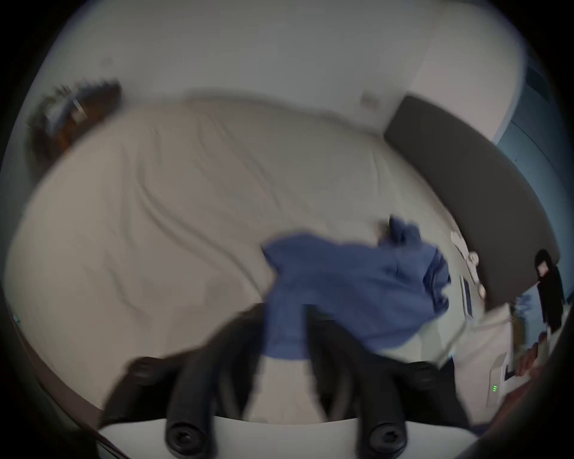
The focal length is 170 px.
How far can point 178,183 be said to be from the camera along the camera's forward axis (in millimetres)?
288

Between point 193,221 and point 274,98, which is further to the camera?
point 274,98

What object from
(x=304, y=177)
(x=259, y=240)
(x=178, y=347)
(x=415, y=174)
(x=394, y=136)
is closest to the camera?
(x=178, y=347)

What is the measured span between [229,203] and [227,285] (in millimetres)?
146

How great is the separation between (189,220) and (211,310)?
15.0 cm

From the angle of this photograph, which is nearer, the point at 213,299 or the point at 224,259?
the point at 213,299

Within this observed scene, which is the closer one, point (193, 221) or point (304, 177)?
point (193, 221)

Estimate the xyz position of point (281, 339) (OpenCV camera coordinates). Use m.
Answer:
(-0.007, 0.137, 0.186)

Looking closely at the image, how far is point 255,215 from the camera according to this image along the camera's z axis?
29.3 centimetres

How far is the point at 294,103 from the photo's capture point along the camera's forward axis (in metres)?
0.857

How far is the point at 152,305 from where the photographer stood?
0.166m

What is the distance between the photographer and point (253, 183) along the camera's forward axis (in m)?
0.338

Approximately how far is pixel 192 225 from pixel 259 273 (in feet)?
0.438

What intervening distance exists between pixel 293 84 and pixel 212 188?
44.34 inches

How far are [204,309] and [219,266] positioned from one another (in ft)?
0.212

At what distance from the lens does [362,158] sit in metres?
0.593

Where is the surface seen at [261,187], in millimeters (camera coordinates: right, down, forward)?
(-53, -86, 335)

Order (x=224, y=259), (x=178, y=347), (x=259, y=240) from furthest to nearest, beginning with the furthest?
(x=259, y=240) > (x=224, y=259) > (x=178, y=347)

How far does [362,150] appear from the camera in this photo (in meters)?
0.654

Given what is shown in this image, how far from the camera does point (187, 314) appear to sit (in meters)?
0.177

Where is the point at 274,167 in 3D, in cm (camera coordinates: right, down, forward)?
(-3.0, -15.2, 38.9)

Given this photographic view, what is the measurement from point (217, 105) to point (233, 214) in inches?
25.41

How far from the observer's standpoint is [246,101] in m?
0.688
